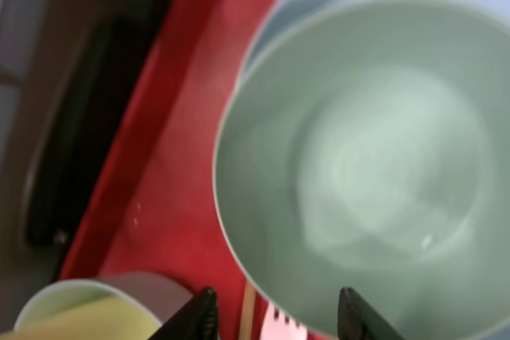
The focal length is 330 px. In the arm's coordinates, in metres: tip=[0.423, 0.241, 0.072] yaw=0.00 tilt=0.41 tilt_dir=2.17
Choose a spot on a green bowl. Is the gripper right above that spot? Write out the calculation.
Green bowl: pixel (403, 177)
Where the gripper would land: (312, 239)
Error right in the picture: about 0.041 m
Error up in the picture: about 0.032 m
Picture right, in the arm's axes = (cos(yaw), sin(yaw)) = (cos(0.00), sin(0.00)) = (1.000, 0.000)
Picture up, in the arm's axes = (-sin(yaw), cos(yaw)) = (0.000, 1.000)
Move = error right * picture right + error up * picture up = 0.041 * (1.000, 0.000) + 0.032 * (0.000, 1.000) = (0.041, 0.032) m
Target = tip + move = (0.423, 0.241) + (0.041, 0.032) = (0.464, 0.273) m
Length of the move = sqrt(0.041^2 + 0.032^2) = 0.052 m
Lined up (within 0.02 m)? 0.052 >= 0.02, so no
